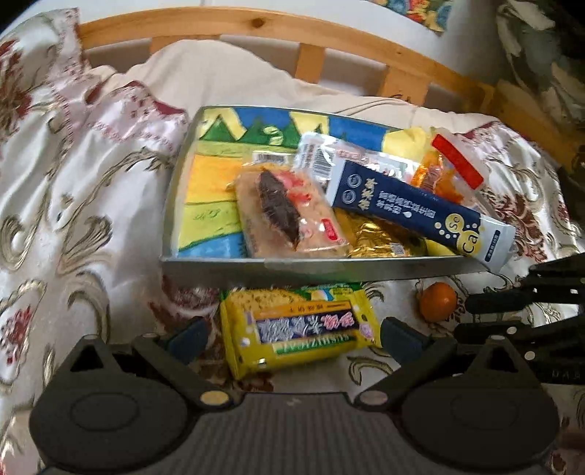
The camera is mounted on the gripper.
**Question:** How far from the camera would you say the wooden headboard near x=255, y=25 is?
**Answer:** 321 millimetres

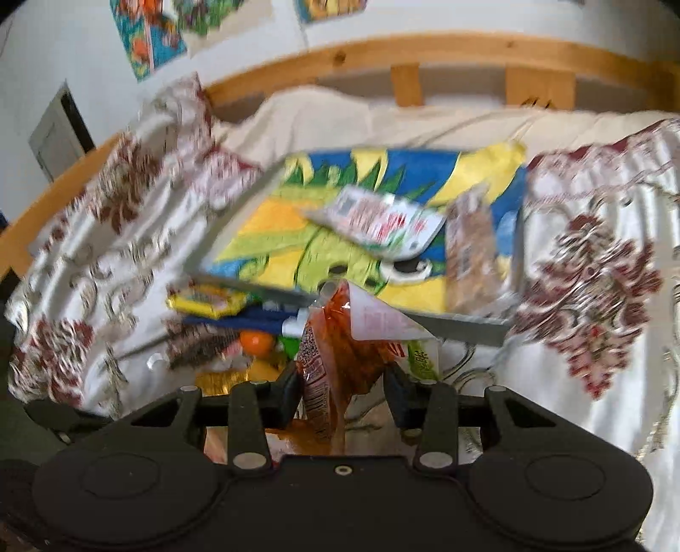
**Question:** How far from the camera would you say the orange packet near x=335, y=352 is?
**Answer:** 128 millimetres

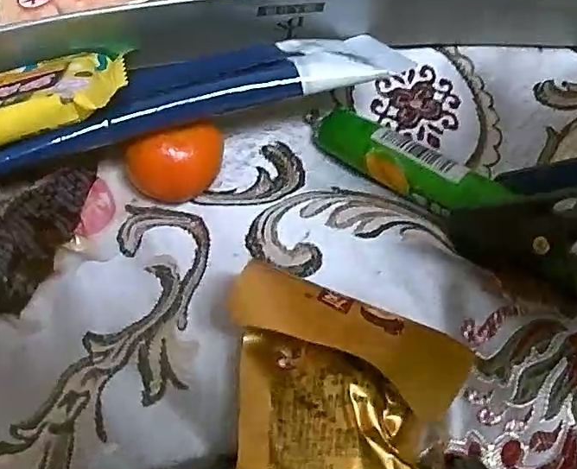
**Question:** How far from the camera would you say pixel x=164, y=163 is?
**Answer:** 206 millimetres

